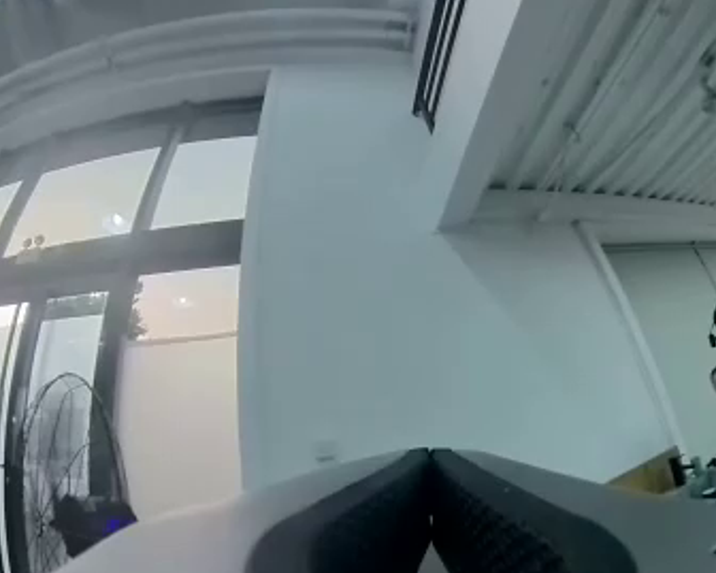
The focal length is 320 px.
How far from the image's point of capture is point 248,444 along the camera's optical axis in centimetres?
146.1

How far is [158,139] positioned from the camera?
10.392 feet

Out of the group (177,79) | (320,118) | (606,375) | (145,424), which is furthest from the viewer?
(177,79)

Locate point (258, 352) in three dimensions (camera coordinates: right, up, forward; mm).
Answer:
(-528, -344, 1701)

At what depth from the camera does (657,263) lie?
7.767 ft

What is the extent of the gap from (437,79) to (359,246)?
55.94 inches

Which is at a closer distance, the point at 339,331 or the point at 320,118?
the point at 339,331

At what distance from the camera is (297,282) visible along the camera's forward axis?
1909mm

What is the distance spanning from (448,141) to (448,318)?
41.16 inches

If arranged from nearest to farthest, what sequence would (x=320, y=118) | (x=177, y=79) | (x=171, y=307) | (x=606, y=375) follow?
(x=606, y=375) < (x=171, y=307) < (x=320, y=118) < (x=177, y=79)

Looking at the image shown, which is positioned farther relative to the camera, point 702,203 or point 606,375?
point 702,203

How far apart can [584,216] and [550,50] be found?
56.97 inches

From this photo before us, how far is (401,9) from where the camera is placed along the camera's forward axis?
3.041m

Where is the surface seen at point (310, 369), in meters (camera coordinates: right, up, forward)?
(-0.254, -0.427, 1.662)

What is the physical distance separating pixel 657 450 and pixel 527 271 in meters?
1.519

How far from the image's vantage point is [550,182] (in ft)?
7.170

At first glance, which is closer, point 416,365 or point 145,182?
point 416,365

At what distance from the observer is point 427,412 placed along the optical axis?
1555 millimetres

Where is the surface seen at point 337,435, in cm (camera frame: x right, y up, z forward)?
(-11.6, -72.3, 150.1)

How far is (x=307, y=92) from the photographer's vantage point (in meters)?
2.955

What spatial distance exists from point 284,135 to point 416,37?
213.8cm

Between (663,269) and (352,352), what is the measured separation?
317.1 centimetres

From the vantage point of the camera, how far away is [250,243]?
201.7cm
